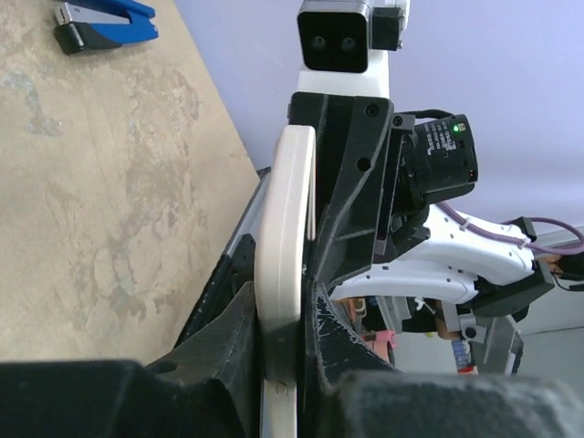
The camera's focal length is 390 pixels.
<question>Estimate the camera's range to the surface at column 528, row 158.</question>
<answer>65.6 cm</answer>
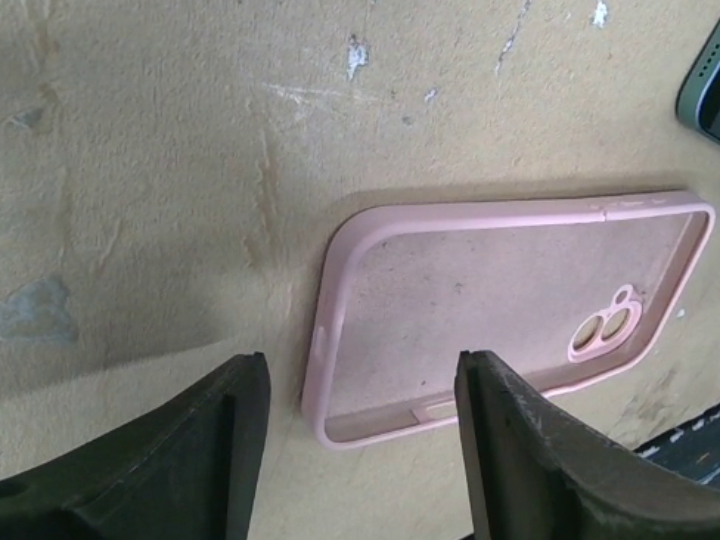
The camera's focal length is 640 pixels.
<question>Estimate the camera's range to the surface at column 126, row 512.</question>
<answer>7.3 cm</answer>
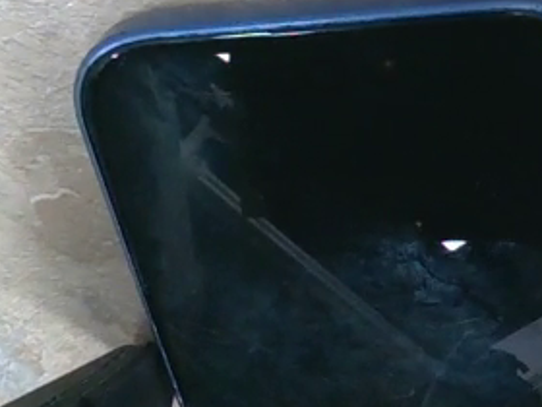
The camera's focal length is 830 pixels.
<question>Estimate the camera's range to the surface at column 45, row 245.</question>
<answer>14.4 cm</answer>
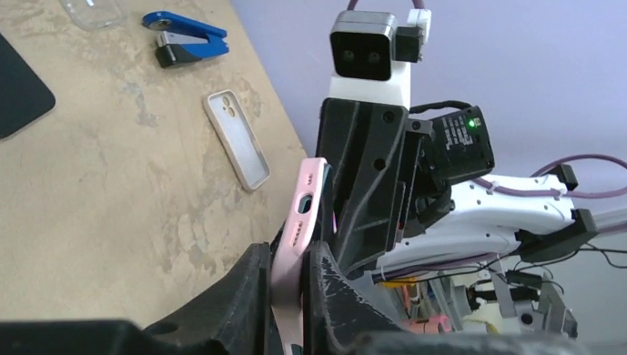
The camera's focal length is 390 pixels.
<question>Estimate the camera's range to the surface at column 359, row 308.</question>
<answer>8.4 cm</answer>
